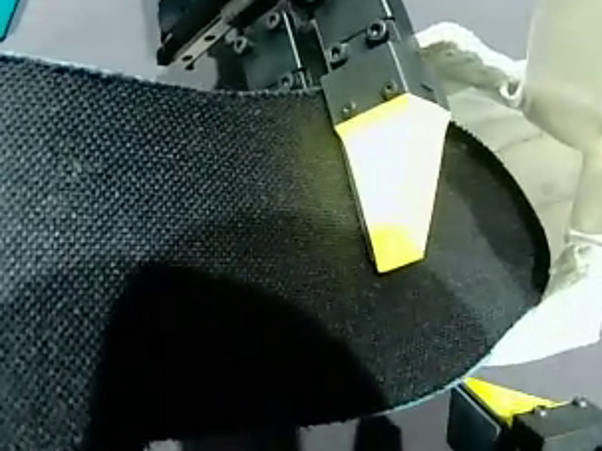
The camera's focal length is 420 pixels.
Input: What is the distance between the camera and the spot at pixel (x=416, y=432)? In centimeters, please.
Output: Around 16.9 centimetres.
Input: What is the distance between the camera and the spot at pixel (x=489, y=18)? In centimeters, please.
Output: Around 26.3 centimetres.
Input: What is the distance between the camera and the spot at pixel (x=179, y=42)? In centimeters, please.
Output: Around 13.8 centimetres.
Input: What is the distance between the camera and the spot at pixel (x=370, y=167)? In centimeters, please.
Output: Around 9.0 centimetres.
